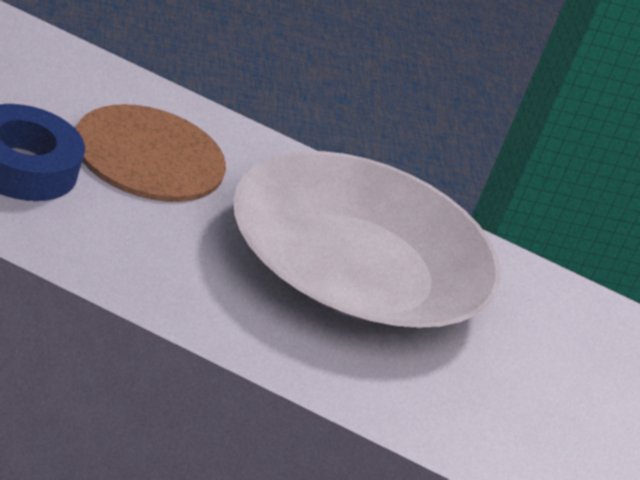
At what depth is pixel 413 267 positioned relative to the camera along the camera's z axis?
3.351 feet

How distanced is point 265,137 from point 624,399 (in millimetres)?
267

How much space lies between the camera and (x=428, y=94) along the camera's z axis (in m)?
3.423

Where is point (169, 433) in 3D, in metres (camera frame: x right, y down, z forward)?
(-0.078, 0.100, 0.940)

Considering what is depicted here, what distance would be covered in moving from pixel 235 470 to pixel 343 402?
0.070 meters

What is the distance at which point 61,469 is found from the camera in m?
0.978

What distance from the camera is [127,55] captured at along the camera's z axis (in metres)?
3.206

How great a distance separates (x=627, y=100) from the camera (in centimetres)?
224.9

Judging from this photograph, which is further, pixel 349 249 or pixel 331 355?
pixel 349 249

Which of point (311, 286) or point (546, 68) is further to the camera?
point (546, 68)

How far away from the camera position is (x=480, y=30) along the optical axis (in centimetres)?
370.2

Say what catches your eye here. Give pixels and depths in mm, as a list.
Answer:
- coaster [151,153]: 1033 mm

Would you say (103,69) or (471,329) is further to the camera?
(103,69)

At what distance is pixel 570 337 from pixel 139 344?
252 mm

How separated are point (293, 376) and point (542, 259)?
8.71 inches

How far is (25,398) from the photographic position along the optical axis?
37.92 inches

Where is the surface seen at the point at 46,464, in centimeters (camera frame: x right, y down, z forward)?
(-14.7, 12.1, 98.0)

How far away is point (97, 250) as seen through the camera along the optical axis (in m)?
0.953
